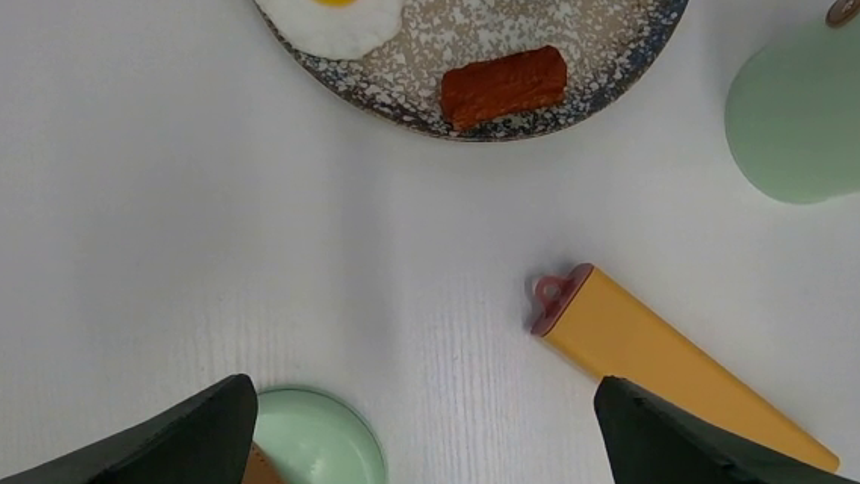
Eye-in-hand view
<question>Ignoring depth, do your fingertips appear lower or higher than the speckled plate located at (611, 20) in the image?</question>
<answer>lower</answer>
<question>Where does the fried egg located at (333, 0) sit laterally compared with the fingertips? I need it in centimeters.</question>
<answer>left: 5.5 cm</answer>
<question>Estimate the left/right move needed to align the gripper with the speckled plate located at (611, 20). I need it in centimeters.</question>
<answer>right: 10.2 cm</answer>
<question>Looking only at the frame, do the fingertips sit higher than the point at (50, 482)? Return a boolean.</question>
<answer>true</answer>
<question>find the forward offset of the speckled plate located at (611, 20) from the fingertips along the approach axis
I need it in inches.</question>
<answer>10.8 in</answer>
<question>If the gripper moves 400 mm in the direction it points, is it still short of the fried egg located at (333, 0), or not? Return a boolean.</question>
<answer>false</answer>
